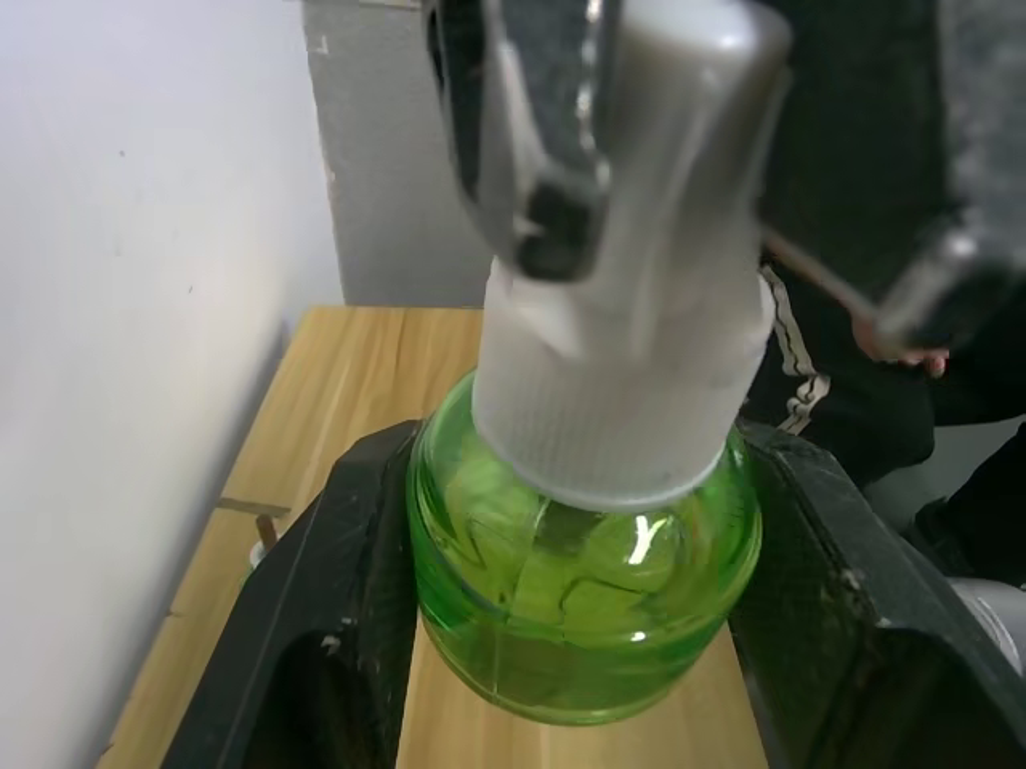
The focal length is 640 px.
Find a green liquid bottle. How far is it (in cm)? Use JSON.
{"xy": [568, 612], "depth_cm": 6.4}
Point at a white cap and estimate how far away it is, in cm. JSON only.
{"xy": [614, 377], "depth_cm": 5.3}
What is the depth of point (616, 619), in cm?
6.4
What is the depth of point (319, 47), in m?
0.627
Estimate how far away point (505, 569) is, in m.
0.064
